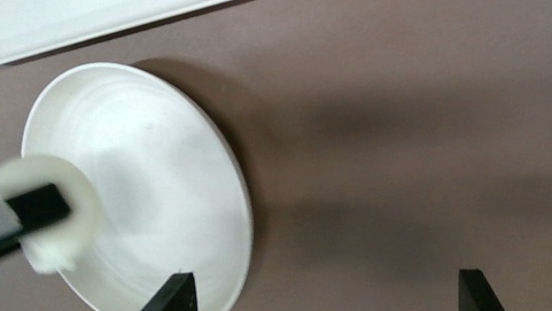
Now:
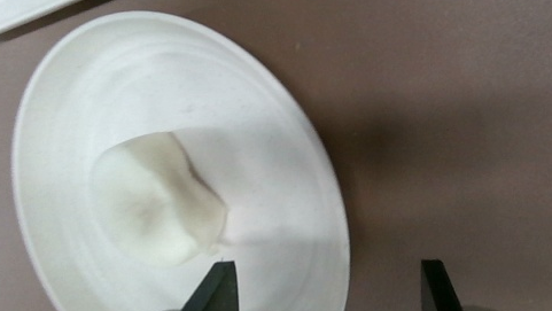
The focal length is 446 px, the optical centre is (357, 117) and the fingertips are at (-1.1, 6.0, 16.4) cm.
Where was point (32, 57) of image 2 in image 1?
[35, 83]
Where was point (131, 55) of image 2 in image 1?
[108, 86]
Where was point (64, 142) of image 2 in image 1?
[59, 145]
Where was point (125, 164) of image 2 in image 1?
[102, 163]
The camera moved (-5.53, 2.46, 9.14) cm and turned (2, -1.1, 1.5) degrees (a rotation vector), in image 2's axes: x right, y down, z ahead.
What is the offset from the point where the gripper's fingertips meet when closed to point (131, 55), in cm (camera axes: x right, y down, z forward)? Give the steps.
Match in image 1: (108, 86)
Lens distortion: small
Corrected for the turn = (108, 86) rotated by (-2, 1.1, -1.5) degrees = (119, 108)
Disparity in y = 108 − 55 = 53 px
Pixels from centre = 108 − 117 = -9 px
Depth = (focal length × move down − pixels from centre × move ahead) / disparity = (446 × 2.46 − (-9) × 9.14) / 53 = (1097.16 − (-82.26)) / 53 = 1179.42 / 53 = 22.3 cm
Right of the camera = (x − centre x) × depth / focal length = (131 − 357) × 22.3 / 446 = -11.3 cm
Down from the camera = (y − centre y) × depth / focal length = (55 − 117) × 22.3 / 446 = -3.1 cm
Offset = (right, down, depth) − fingertips = (-11.3, -3.1, 22.3) − (-1.1, 6.0, 16.4) = (-10.2, -9.1, 5.9) cm
Would the fingertips close on that exact spot? no
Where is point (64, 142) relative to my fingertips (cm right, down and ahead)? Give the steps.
Match in image 1: (59, 145)
Lens distortion: small
Corrected for the turn = (59, 145) rotated by (-2, 1.1, -1.5) degrees = (71, 168)
Disparity in y = 168 − 142 = 26 px
Pixels from centre = 168 − 117 = 51 px
Depth = (focal length × move down − pixels from centre × move ahead) / disparity = (446 × 2.46 − 51 × 9.14) / 26 = (1097.16 − 466.14) / 26 = 631.02 / 26 = 24.3 cm
Right of the camera ≈ -16.1 cm
Down from the camera ≈ 1.4 cm
Offset = (right, down, depth) − fingertips = (-16.1, 1.4, 24.3) − (-1.1, 6.0, 16.4) = (-15.0, -4.6, 7.9) cm
Would the fingertips close on that exact spot? no
